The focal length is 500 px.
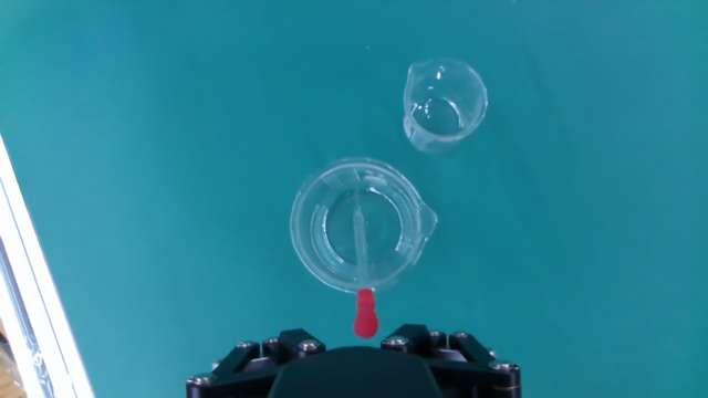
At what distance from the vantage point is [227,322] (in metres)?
0.433

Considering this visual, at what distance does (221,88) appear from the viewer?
447 millimetres

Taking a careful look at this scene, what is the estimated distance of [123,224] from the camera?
17.51 inches

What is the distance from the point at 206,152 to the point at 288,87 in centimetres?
9.2

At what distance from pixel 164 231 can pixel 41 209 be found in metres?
0.116

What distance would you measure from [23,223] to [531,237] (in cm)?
44.7

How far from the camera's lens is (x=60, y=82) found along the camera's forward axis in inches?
17.97

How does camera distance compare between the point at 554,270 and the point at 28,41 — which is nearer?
the point at 554,270

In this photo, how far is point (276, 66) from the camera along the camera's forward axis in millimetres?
445

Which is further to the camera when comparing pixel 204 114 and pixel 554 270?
pixel 204 114

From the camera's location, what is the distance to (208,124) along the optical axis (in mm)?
445

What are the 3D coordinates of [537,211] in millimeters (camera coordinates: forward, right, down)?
(423, 151, 5)

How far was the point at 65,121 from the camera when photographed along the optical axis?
45.4cm

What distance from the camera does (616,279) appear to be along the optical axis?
41.6 centimetres

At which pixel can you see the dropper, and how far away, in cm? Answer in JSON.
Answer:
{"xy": [363, 245], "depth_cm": 42.9}

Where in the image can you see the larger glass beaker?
(301, 228)

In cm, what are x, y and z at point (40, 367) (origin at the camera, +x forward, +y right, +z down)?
(43.8, -27.9, 14.2)

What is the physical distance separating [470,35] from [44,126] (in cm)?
39.0

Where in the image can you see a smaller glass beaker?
(444,105)
